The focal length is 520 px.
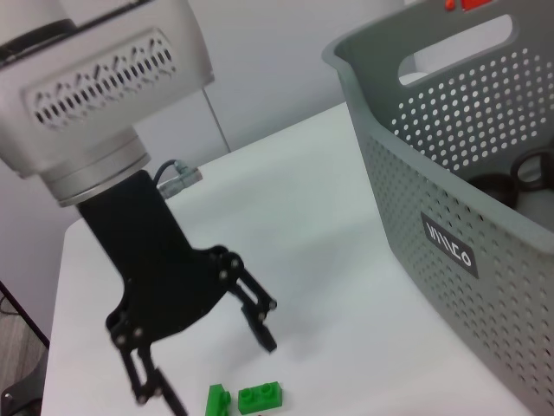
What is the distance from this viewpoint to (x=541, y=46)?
464 millimetres

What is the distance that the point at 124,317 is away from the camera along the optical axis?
320 millimetres

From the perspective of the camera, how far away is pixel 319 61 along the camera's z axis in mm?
807

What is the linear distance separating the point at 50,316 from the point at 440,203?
0.743 metres

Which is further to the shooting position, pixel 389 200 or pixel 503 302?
pixel 389 200

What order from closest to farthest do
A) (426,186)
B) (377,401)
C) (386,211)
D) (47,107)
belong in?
1. (47,107)
2. (426,186)
3. (377,401)
4. (386,211)

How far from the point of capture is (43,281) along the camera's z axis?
32.48 inches

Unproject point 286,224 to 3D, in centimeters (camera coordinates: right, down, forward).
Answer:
(0.5, 1.6, 57.6)

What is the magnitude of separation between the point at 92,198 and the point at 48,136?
0.139ft

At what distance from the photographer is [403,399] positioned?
355 mm

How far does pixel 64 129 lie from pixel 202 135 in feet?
1.772

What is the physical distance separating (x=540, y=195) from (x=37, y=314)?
747 millimetres

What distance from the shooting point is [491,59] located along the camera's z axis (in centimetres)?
46.5

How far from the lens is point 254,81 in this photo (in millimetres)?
790

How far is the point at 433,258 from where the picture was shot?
1.148 ft

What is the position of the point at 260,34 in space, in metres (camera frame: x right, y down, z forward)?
(-0.032, -0.255, 0.763)

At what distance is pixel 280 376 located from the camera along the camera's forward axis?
1.334 feet

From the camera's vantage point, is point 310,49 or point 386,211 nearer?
point 386,211

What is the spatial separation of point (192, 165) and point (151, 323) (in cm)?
52.0

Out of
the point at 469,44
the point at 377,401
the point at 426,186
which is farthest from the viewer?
the point at 469,44

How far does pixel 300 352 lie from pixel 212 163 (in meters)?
0.422

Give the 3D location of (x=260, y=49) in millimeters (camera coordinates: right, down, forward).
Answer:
(-31, -236, 773)

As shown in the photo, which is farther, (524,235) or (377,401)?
(377,401)
